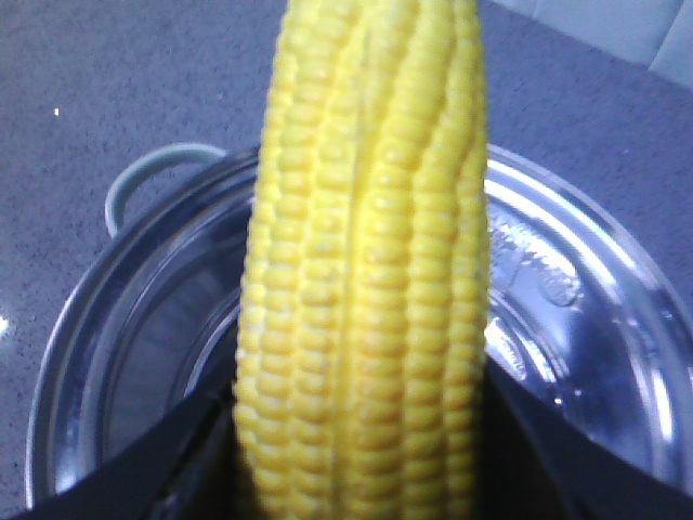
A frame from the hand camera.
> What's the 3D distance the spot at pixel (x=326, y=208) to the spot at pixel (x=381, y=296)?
Straight-line distance, the spot at pixel (x=326, y=208) to the spot at pixel (x=381, y=296): 0.017 meters.
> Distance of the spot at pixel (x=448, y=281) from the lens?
The spot at pixel (x=448, y=281) sits 0.088 meters from the camera.
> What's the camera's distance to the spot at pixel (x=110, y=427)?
Relative to the camera, the spot at pixel (x=110, y=427) sits at a depth of 0.207 meters.
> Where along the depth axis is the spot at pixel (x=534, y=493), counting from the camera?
From the lens, the spot at pixel (x=534, y=493) is about 0.072 meters away.
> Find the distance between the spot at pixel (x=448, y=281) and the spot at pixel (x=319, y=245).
As the crow flies, the spot at pixel (x=448, y=281) to the spot at pixel (x=319, y=245) is 0.022 meters.
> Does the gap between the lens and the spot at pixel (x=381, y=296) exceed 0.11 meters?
No.
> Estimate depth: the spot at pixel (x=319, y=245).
Along the camera's viewing axis, the spot at pixel (x=319, y=245) is 0.085 meters out.
